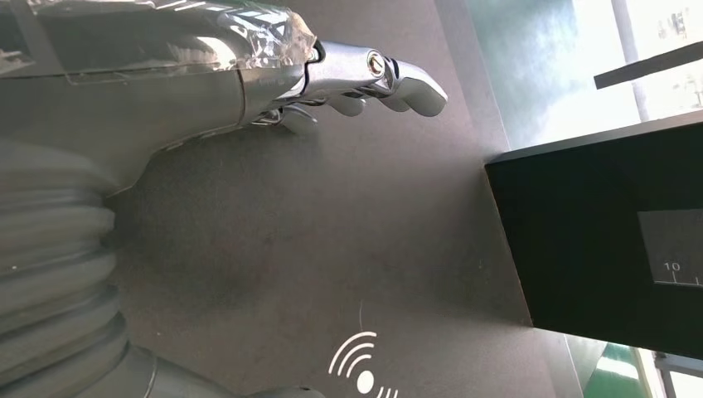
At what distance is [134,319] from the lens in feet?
0.38
